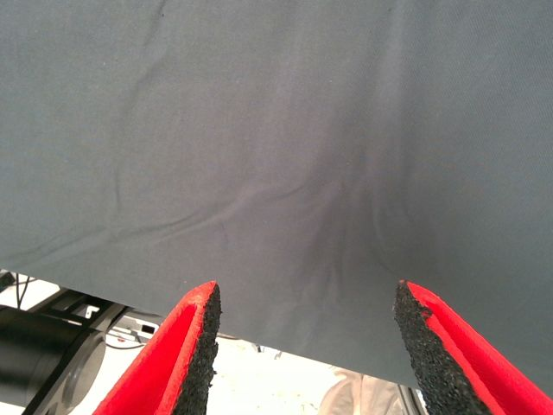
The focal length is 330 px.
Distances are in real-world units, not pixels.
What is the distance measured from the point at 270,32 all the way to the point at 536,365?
330 millimetres

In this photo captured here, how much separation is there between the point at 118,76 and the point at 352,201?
16.7cm

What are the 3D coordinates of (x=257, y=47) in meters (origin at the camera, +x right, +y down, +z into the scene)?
(-0.012, -0.096, 0.192)

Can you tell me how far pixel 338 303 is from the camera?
258mm

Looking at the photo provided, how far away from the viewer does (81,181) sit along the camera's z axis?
22.4 centimetres

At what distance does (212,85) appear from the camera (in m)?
0.200

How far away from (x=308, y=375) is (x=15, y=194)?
1.516 metres

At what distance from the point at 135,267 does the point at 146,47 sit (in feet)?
0.500

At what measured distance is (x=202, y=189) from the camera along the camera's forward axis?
0.226 meters

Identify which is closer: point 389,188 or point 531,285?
point 389,188

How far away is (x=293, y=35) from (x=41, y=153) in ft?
0.588

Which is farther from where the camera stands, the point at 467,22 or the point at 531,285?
the point at 531,285

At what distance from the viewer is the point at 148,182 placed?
22.5 cm

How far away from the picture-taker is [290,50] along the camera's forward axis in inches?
7.58

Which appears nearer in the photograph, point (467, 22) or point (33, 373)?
point (467, 22)

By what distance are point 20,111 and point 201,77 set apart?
0.389ft

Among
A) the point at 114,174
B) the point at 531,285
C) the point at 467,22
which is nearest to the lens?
the point at 467,22

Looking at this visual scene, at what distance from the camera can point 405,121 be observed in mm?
206

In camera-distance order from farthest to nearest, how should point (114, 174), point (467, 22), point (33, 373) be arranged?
point (33, 373)
point (114, 174)
point (467, 22)

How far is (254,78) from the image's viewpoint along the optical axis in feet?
0.652

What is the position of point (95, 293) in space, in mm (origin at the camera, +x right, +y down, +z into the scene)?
(-143, 63, 259)

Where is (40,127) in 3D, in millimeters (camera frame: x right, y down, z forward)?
(-153, -55, 211)

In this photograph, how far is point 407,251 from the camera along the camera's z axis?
240 mm
